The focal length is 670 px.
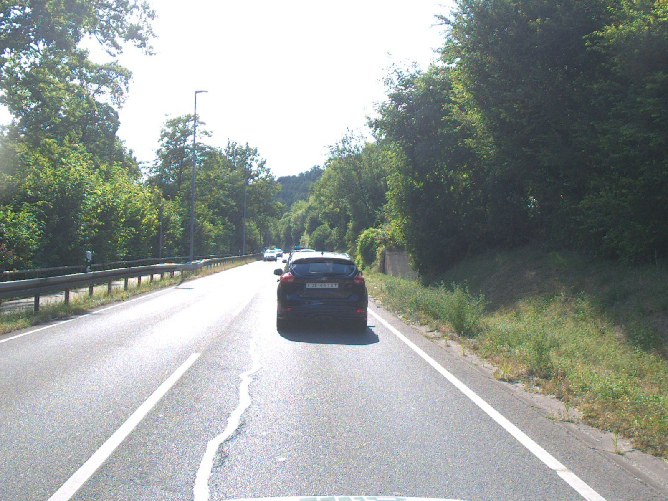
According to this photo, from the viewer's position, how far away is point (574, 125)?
13.6 metres

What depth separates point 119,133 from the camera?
162ft

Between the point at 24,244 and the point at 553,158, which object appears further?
the point at 24,244

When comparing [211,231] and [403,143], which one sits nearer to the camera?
[403,143]

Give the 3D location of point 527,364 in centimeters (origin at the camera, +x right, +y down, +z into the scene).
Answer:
(245, 138, 862)

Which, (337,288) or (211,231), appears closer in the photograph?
(337,288)

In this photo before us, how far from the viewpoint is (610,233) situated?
1337 cm

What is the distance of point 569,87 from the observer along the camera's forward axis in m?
13.6

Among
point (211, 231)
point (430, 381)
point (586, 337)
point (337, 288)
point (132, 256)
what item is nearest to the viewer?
point (430, 381)

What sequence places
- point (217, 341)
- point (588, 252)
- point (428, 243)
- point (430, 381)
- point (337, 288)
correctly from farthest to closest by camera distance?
point (428, 243) → point (588, 252) → point (337, 288) → point (217, 341) → point (430, 381)

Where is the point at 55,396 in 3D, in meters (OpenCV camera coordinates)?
(-2.81, 1.41, 6.75)

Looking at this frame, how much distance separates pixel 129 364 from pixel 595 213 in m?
9.18

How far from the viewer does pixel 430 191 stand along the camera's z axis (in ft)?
80.7

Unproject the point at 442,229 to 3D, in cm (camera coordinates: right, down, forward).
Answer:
(386, -70, 2408)

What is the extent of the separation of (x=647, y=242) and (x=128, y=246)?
2793cm

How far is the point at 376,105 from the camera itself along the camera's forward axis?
24846mm

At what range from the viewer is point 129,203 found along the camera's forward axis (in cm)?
3675

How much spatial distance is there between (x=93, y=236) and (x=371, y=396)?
2302cm

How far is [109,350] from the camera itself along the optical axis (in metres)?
9.95

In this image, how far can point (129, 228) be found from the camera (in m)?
34.5

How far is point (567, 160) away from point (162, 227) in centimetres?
3267

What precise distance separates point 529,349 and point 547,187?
863 centimetres

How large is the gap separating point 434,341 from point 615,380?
4721mm
